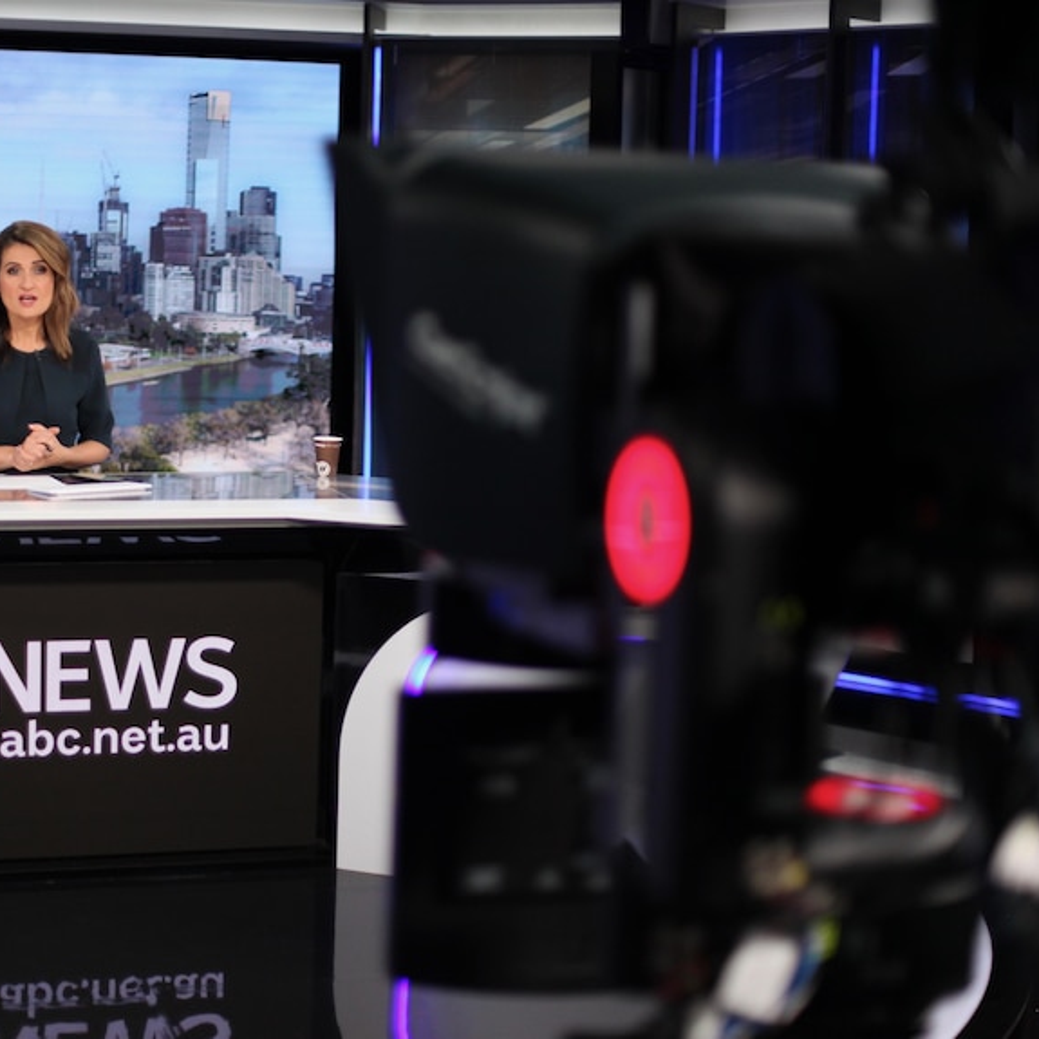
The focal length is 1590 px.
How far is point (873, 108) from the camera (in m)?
4.672
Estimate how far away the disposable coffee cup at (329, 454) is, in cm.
370.9
